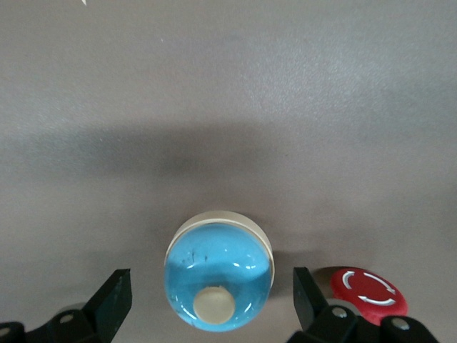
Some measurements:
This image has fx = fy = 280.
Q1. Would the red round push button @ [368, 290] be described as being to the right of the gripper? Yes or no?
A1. Yes.

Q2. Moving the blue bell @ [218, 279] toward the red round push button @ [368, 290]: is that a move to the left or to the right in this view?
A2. right

